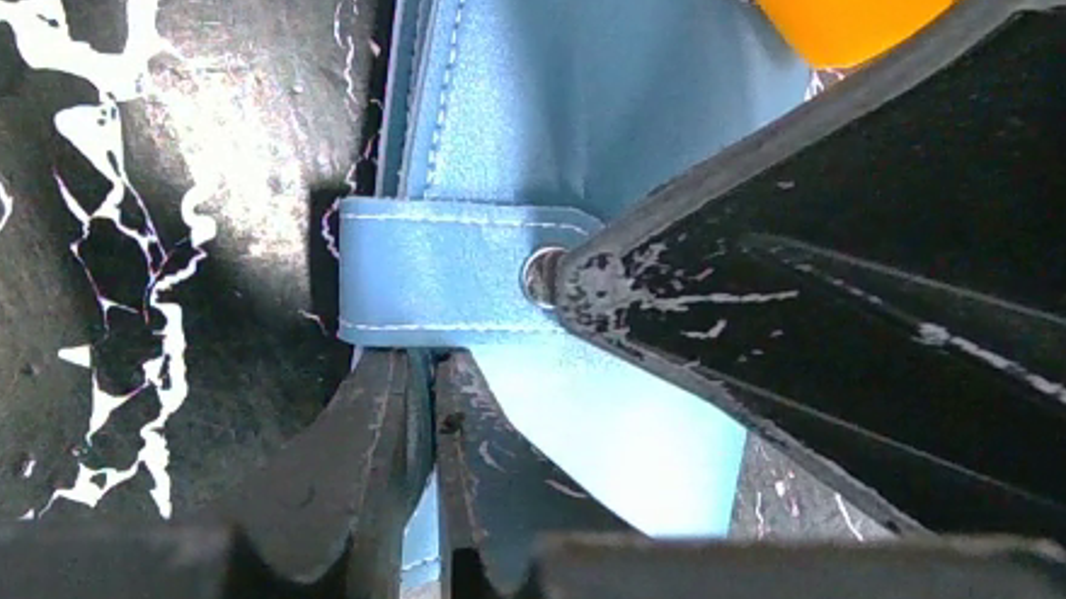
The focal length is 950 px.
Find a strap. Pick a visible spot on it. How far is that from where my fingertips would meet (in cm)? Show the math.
Where the fingertips would meet: pixel (417, 369), depth ≈ 14.9 cm
Strap: pixel (430, 267), depth ≈ 13.9 cm
Forward = object depth − fingertip depth = 13.9 − 14.9 = -1.0 cm
Right of the fingertips ≈ 0.2 cm
Down from the fingertips ≈ -1.6 cm
Straight-line distance = √(forward² + right² + down²) = √((-1.0)² + 0.2² + (-1.6)²) = 1.9 cm
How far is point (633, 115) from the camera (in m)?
0.150
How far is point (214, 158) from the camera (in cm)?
14.6
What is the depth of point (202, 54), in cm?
14.4
